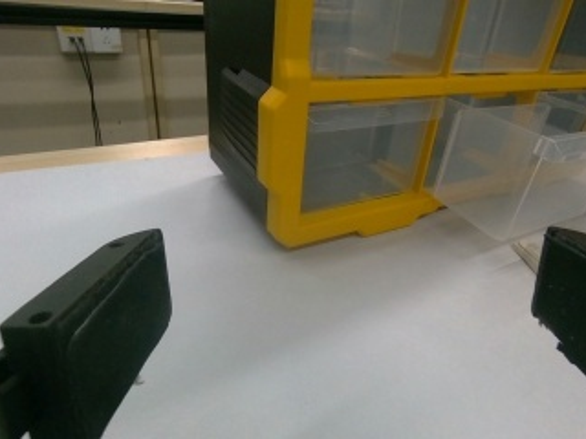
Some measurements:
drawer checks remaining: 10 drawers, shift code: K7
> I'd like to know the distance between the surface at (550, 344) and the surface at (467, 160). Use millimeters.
approx 134 millimeters
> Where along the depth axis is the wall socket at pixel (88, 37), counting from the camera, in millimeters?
Its depth is about 1288 millimeters.
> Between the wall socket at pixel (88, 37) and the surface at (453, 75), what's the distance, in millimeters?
It's about 1353 millimeters.
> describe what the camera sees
A black and yellow organizer with clear drawers sits on a white work surface, with dark gripper fingers at the sides and a wall outlet in the background.
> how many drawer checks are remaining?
10 drawers
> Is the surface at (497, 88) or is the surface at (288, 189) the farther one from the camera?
It's the surface at (497, 88).
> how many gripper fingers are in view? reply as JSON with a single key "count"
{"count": 2}
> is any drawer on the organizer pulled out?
Yes, a clear drawer in the lower row is pulled out.
